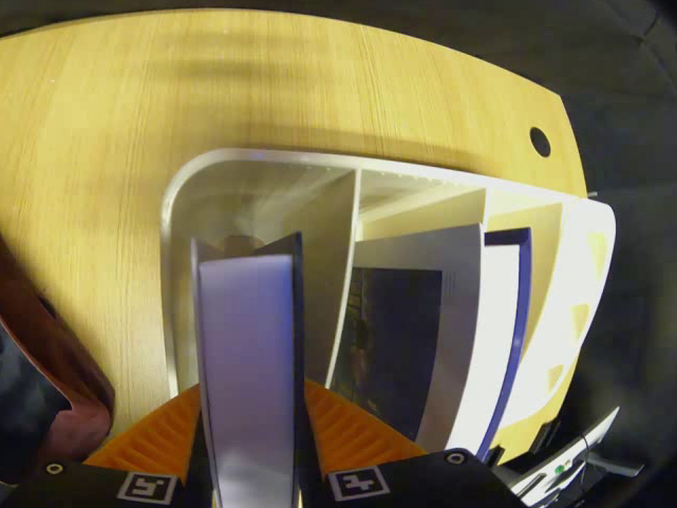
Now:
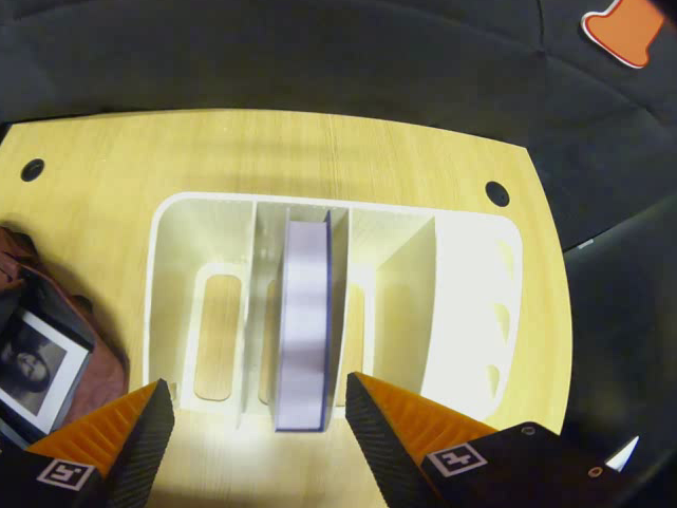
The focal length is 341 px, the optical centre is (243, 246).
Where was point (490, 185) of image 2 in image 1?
[533, 132]
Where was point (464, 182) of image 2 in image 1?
[510, 126]
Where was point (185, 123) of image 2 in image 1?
[164, 24]
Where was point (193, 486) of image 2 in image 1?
hidden
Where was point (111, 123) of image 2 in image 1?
[61, 32]
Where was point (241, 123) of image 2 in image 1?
[244, 24]
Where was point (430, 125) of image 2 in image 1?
[474, 53]
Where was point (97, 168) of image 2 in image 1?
[44, 94]
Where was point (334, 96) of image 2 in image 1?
[378, 2]
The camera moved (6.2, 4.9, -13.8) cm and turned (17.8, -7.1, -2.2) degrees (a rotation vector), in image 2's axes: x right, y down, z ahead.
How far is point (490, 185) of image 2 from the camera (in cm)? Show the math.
Same point in image 1: (533, 132)
Lens distortion: too large to triangulate
Estimated depth ≈ 47.8 cm
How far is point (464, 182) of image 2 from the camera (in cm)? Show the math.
Same point in image 1: (510, 126)
Lens distortion: too large to triangulate
Estimated depth ≈ 48.5 cm
